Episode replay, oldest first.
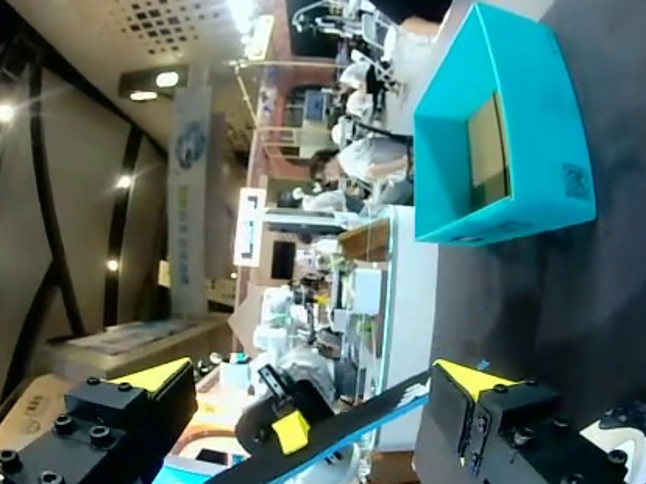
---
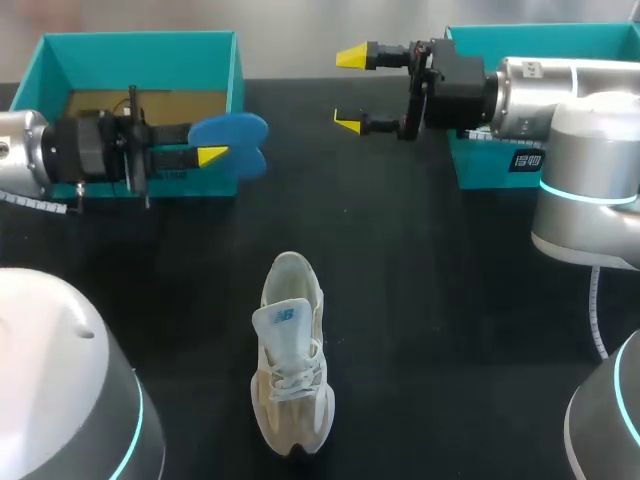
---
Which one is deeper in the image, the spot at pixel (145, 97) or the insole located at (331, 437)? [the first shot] The spot at pixel (145, 97).
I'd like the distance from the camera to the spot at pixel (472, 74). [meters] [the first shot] 0.50 m.
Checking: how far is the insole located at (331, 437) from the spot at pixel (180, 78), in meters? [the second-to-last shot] 7.02 m.
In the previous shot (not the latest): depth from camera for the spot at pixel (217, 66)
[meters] 5.52 m.
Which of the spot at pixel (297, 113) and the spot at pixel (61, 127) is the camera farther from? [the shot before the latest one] The spot at pixel (297, 113).
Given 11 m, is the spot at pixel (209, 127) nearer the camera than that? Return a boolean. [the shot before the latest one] True
